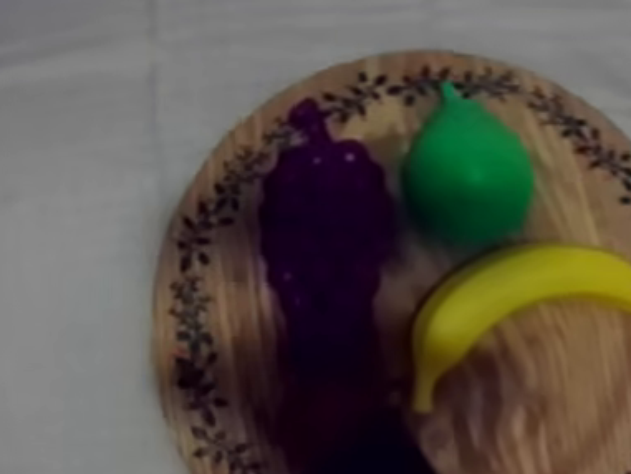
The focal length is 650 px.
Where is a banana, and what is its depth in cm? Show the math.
Location: (530, 272)
Edges: (412, 354), (624, 259)
Apparent span = √((624 − 412)² + (354 − 259)²) = 232 px
Real span ≈ 11.9 cm
Depth = focal length × real span / apparent span = 650 × 11.9 / 232 = 33.3 cm
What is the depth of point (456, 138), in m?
0.295
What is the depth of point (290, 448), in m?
0.312
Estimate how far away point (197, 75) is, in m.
0.334
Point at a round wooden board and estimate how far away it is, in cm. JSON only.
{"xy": [553, 433], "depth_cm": 33.0}
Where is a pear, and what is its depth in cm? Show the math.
Location: (469, 166)
Edges: (413, 144), (529, 204)
Apparent span = √((529 − 413)² + (204 − 144)²) = 131 px
Real span ≈ 6.2 cm
Depth = focal length × real span / apparent span = 650 × 6.2 / 131 = 30.8 cm
